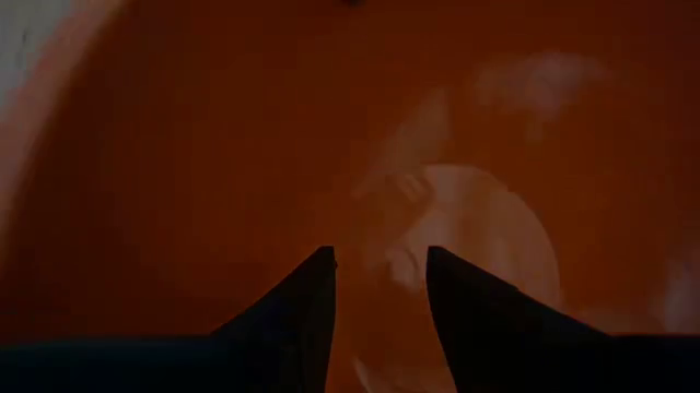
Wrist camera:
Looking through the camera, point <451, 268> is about 9 centimeters away.
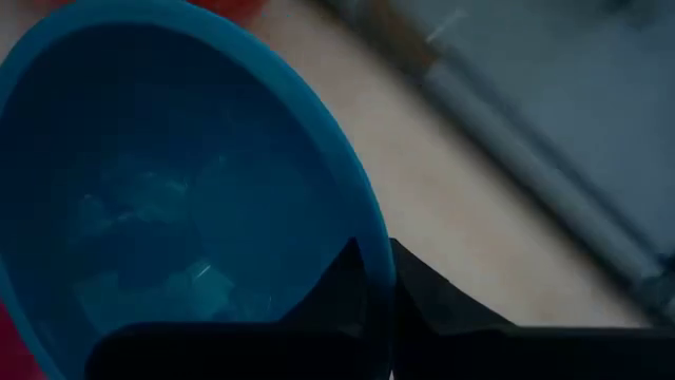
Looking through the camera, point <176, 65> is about 11 centimeters away.
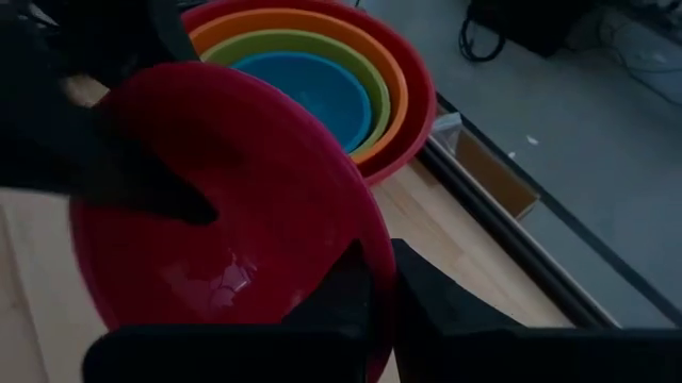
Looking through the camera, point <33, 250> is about 30 centimeters away.
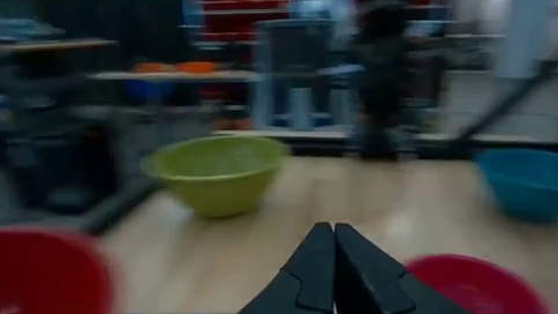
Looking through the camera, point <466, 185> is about 59 centimeters away.
